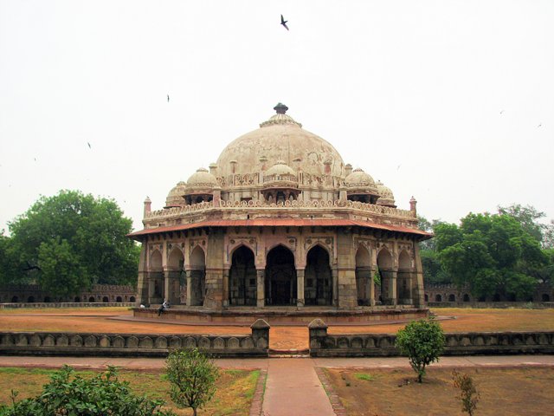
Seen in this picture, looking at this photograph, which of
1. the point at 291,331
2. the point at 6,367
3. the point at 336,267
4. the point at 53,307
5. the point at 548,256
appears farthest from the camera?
the point at 548,256

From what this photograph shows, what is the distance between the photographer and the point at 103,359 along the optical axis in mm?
14383

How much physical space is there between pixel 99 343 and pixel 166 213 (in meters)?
17.2

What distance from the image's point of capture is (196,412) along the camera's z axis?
30.9 feet

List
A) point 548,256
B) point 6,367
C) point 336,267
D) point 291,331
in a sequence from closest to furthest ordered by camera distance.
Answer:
point 6,367 < point 291,331 < point 336,267 < point 548,256

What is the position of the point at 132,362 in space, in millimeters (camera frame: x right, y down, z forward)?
(-3596, 3832, 13820)

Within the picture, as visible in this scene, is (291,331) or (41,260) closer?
(291,331)

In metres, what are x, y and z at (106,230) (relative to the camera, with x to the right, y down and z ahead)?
(-15.22, 2.04, 49.59)

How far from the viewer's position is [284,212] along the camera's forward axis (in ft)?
91.4

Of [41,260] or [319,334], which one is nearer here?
[319,334]

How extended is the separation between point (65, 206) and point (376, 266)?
110 feet

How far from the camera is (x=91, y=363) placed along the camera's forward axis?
13.7 meters

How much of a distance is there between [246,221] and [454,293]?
135 feet

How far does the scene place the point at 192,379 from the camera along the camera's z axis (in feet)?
28.7

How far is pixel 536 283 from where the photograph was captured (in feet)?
172

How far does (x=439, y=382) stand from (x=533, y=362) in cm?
363

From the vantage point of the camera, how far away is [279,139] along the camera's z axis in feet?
114

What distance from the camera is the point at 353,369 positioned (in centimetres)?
1306

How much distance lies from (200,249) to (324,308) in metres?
7.19

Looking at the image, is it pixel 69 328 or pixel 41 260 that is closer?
pixel 69 328

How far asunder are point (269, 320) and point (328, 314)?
274 centimetres

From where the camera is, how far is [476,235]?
5112 cm

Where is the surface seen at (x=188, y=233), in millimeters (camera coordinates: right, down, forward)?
(-4670, 1344, 29328)
